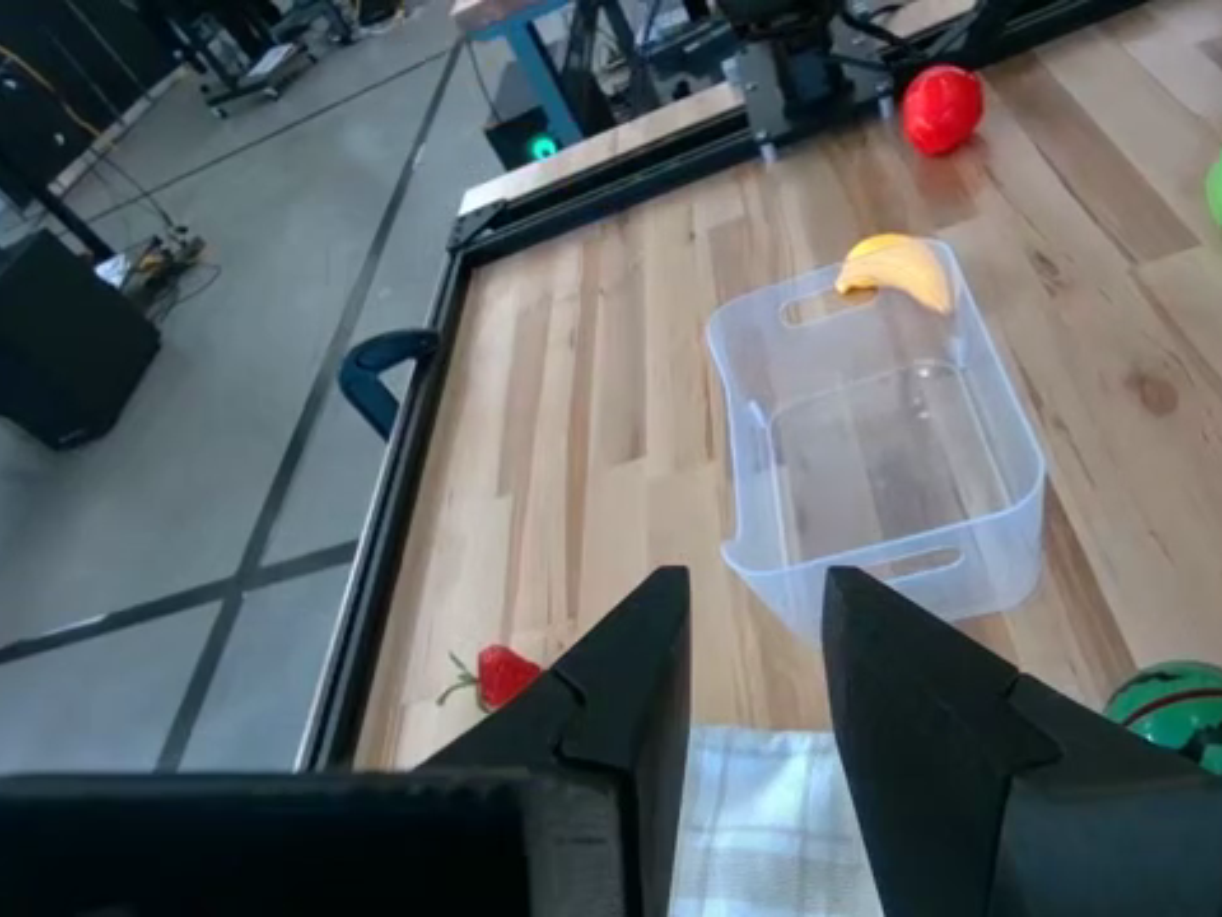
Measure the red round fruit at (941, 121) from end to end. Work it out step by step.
Real size: about 6.2 cm
Edge pixels: (941, 67), (941, 154)
Apparent size = 154 - 67 = 87 px
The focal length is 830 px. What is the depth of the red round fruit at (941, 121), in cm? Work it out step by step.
Depth = focal length * real size / apparent size = 830 * 6.2 / 87 = 59.1 cm
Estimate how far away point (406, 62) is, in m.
5.272
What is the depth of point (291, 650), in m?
2.015
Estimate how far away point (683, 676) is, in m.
0.089
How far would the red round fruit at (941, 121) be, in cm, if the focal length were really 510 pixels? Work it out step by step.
Depth = focal length * real size / apparent size = 510 * 6.2 / 87 = 36.3 cm
